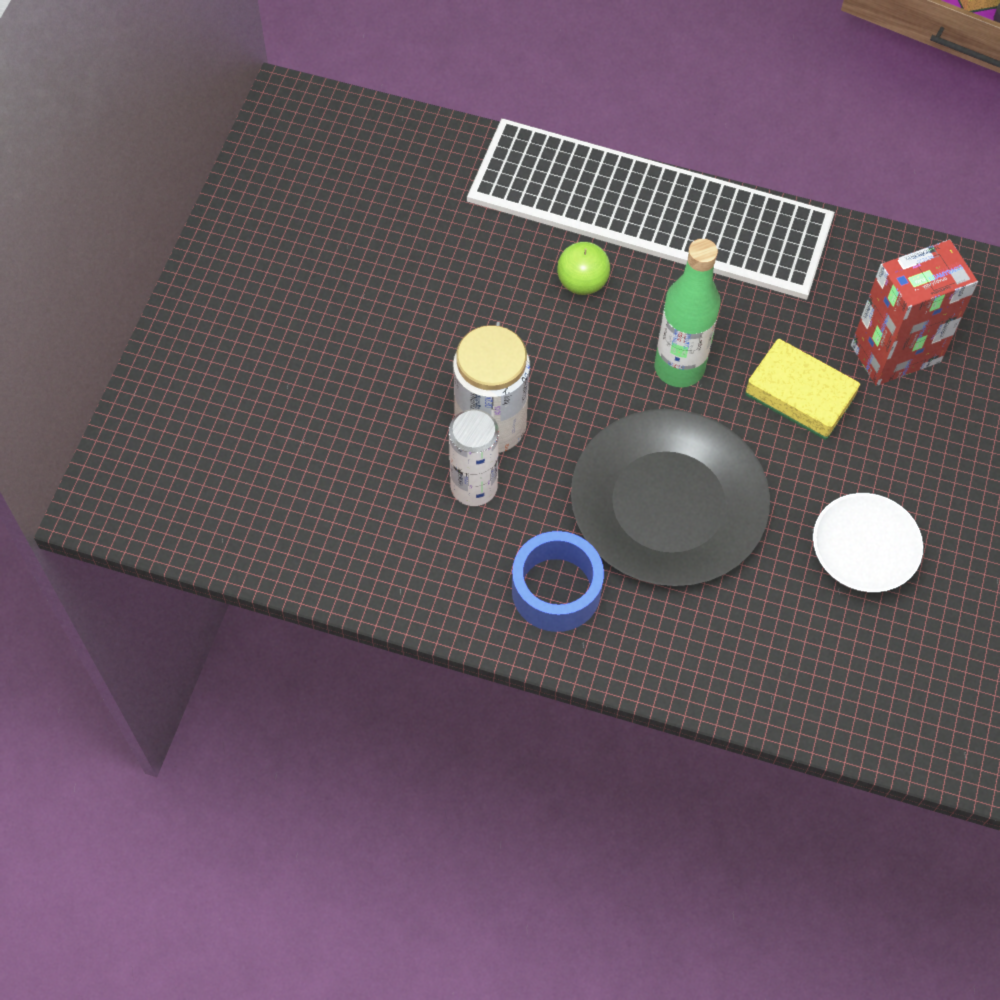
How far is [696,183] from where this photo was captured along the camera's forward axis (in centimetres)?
208.6

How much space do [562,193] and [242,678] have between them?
1025 mm

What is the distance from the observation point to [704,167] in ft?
10.375

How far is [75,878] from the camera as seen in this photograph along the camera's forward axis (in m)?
2.538

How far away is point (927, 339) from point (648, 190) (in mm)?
397

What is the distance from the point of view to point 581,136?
3192 millimetres

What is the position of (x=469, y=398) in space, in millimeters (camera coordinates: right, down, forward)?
(-33, -110, 1826)

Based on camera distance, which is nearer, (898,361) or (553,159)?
(898,361)

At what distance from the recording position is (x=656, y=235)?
6.723 ft

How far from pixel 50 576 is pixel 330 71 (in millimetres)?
1606

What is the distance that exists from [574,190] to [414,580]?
55.6 cm

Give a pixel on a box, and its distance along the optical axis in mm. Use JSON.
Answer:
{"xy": [913, 312], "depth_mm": 1843}

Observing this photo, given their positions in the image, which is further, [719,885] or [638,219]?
[719,885]

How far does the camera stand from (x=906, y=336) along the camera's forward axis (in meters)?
1.889

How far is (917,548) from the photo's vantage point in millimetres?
1847

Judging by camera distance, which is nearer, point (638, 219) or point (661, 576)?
point (661, 576)

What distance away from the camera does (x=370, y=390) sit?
1.964 meters

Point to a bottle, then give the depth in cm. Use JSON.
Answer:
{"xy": [689, 319], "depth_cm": 184.6}

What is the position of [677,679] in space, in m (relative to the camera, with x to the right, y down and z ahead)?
(0.190, 0.192, 1.805)
